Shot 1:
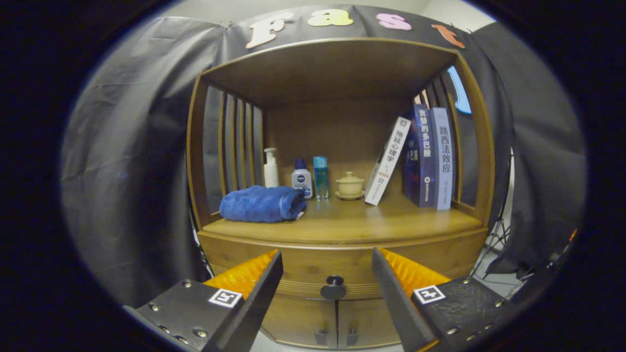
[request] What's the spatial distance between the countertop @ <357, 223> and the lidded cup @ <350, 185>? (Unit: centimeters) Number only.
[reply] 18.2
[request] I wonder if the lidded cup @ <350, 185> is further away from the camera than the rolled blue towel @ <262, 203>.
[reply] Yes.
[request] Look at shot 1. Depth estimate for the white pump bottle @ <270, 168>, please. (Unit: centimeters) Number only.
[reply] 53.6
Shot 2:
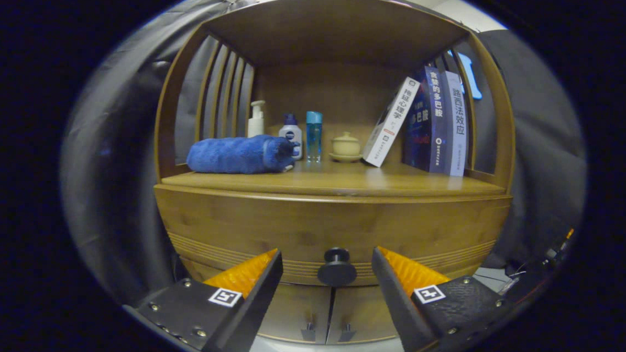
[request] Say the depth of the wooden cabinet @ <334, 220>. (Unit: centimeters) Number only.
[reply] 17.0
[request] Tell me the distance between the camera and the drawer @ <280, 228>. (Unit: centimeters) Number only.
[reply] 17.7
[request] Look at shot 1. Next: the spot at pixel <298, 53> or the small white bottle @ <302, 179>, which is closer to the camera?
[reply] spot at pixel <298, 53>
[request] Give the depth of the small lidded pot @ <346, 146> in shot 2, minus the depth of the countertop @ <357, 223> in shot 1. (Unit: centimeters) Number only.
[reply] 9.9
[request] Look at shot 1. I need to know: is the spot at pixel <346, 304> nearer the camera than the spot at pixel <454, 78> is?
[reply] Yes.
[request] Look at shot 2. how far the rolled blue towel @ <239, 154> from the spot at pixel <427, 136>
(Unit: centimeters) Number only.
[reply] 34.1
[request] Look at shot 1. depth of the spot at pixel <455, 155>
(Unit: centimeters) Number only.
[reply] 28.7
